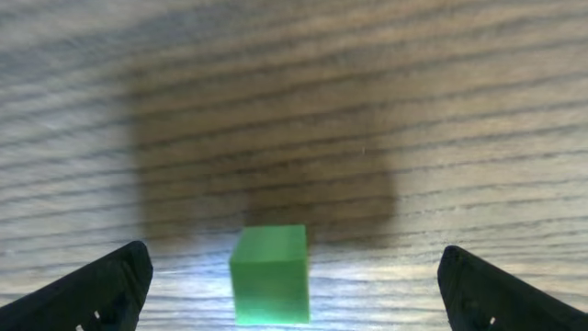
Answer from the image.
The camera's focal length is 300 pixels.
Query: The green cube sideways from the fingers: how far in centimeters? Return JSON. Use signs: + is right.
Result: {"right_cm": -0.8}
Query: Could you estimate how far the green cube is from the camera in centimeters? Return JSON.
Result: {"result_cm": 9.9}
